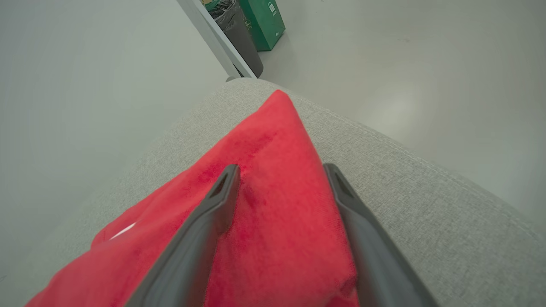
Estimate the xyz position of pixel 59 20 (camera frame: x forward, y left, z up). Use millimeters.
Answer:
(374, 408, 254)

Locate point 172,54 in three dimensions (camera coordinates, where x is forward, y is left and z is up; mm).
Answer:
(523, 252, 247)

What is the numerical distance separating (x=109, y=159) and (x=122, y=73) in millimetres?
235

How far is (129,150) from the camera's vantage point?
57.9 centimetres

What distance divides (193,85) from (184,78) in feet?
0.097

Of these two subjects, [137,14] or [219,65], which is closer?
[137,14]

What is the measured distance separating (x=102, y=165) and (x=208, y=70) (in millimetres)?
385

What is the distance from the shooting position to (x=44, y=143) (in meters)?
0.463

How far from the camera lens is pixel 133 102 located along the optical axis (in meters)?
0.529

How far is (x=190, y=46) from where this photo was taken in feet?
1.755

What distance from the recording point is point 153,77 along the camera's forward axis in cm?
52.6

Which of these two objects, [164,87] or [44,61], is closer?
[44,61]

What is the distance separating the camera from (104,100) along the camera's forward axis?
493 millimetres

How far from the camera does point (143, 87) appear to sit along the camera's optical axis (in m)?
0.526

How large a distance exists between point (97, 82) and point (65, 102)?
8.1 cm

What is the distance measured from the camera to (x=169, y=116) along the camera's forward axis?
0.598m
